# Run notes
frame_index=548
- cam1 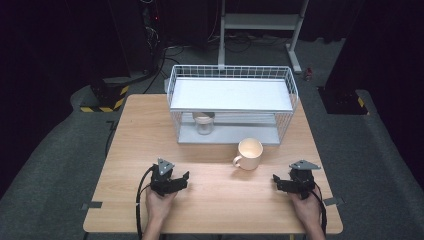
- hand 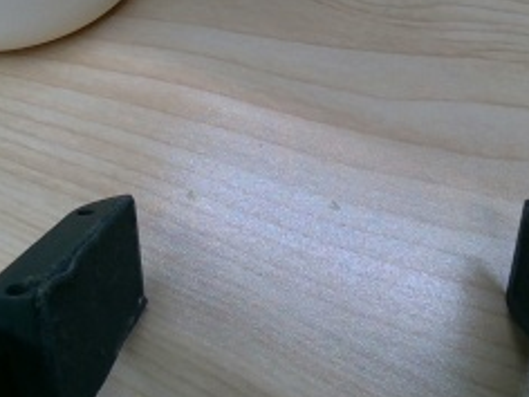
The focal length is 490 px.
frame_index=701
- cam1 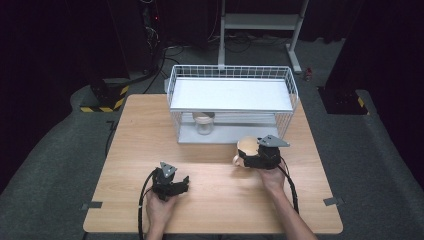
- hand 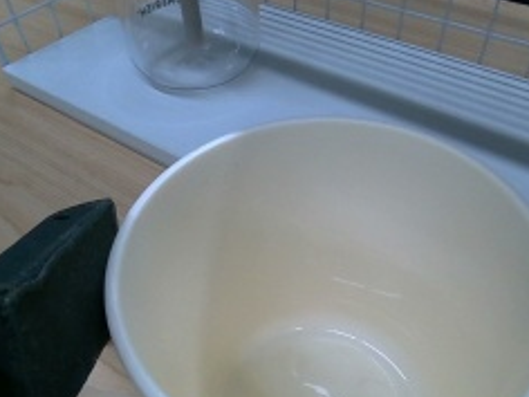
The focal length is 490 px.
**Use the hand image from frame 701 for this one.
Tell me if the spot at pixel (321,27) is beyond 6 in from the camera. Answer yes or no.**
Yes

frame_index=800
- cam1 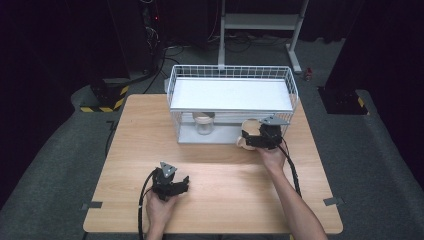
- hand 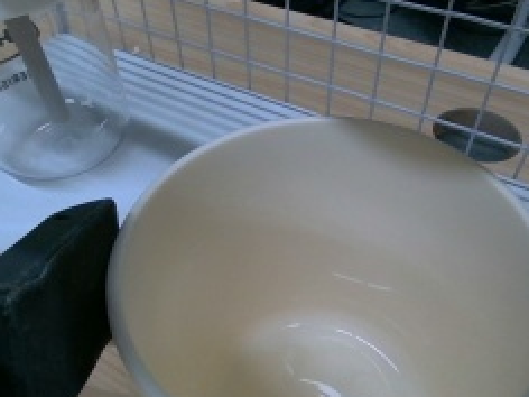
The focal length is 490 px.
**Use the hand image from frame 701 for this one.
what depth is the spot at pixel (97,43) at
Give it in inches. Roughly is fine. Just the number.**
12

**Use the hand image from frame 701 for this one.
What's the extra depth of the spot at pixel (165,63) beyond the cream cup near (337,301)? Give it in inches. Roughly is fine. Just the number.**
4

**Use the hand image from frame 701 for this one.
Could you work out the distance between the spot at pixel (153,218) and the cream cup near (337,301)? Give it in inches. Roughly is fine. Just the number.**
3

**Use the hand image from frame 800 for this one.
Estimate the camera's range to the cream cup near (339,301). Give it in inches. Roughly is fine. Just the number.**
6

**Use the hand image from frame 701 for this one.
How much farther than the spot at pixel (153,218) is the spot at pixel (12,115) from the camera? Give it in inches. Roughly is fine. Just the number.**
7

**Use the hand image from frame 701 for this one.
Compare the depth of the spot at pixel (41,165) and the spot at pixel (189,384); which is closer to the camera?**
spot at pixel (189,384)

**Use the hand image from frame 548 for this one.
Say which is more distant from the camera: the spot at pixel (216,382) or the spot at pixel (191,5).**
spot at pixel (191,5)

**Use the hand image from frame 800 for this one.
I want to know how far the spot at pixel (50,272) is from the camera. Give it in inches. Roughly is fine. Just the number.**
3

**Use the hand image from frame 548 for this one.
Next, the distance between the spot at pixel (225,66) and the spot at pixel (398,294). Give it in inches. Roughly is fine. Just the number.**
3

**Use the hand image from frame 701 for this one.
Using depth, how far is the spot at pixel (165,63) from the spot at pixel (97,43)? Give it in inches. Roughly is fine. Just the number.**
3

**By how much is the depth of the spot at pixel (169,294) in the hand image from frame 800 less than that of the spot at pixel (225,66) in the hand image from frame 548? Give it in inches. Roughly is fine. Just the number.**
1

